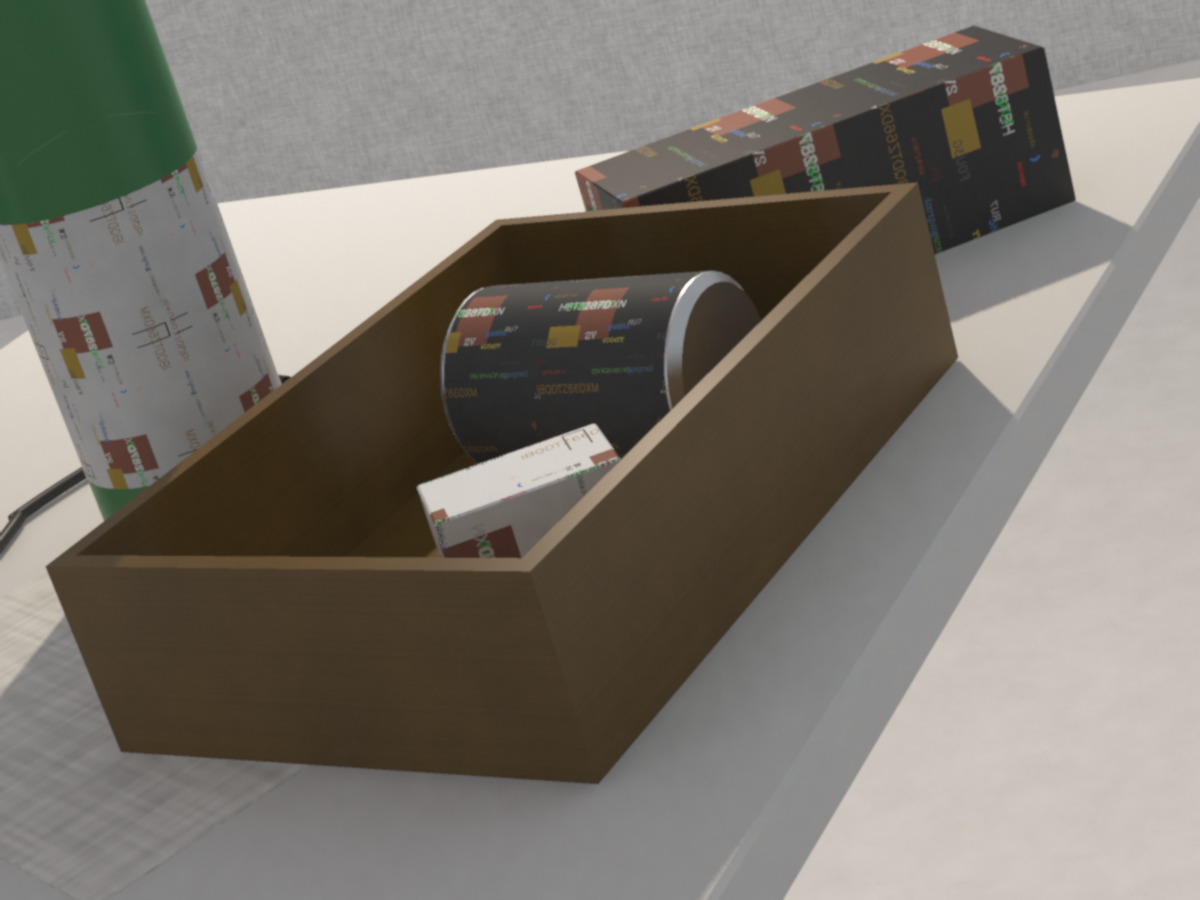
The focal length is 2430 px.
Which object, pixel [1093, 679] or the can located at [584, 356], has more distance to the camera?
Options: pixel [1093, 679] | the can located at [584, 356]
pixel [1093, 679]
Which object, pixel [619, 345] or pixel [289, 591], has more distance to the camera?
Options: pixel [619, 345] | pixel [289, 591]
pixel [619, 345]
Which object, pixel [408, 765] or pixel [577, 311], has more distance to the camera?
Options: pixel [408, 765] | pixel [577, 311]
pixel [577, 311]
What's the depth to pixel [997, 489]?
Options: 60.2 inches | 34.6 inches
34.6 inches
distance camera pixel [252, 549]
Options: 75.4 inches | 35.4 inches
35.4 inches
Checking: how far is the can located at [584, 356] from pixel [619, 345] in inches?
0.6 inches
